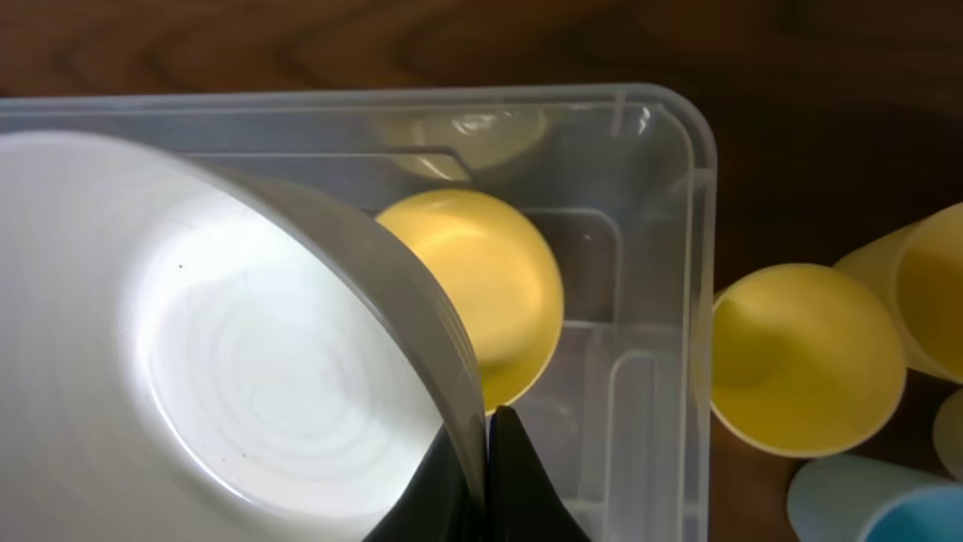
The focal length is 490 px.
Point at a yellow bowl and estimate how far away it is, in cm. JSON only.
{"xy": [483, 250], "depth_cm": 28.4}
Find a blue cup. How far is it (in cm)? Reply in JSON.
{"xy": [864, 499], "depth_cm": 19.5}
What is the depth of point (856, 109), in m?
0.278
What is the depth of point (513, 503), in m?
0.059
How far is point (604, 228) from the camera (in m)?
0.295
